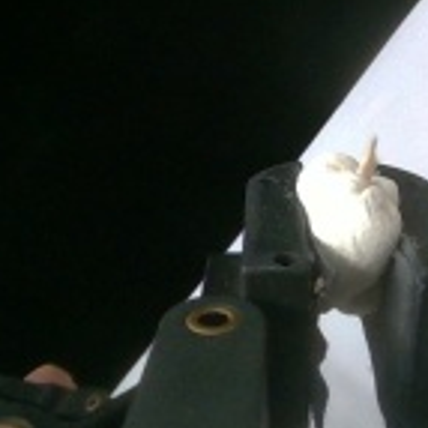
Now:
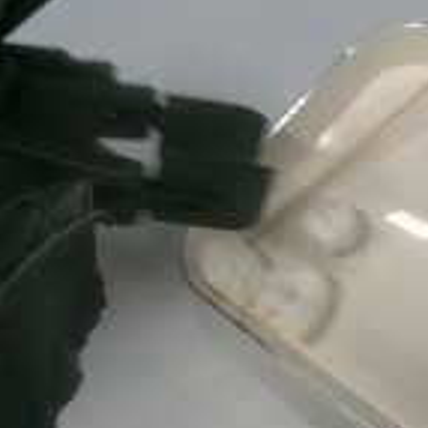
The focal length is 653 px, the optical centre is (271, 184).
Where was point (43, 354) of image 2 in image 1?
on the gripper
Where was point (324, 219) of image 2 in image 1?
out of view
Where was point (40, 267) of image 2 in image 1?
on the gripper
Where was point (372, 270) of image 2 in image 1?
out of view
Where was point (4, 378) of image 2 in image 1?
on the gripper
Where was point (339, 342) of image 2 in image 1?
out of view
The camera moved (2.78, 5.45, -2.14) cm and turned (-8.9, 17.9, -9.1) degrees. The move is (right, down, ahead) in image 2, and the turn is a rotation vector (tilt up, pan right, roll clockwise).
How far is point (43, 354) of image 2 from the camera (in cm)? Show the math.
Match in image 1: it moves with the camera, so can't triangulate
Depth ≈ 7.7 cm
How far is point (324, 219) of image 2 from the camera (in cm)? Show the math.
Match in image 1: out of view, so can't triangulate
Depth ≈ 25.3 cm
